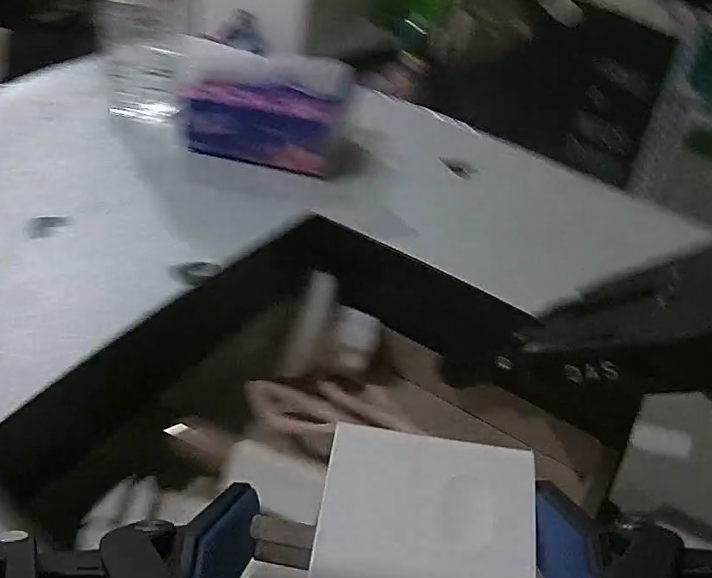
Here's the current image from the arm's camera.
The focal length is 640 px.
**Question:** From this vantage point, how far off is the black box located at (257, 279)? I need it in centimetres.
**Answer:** 27.8

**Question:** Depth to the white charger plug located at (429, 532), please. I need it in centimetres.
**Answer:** 12.2

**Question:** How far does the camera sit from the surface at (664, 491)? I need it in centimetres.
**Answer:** 27.8

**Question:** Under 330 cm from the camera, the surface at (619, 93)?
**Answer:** Yes

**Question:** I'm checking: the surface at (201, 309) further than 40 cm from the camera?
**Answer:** No

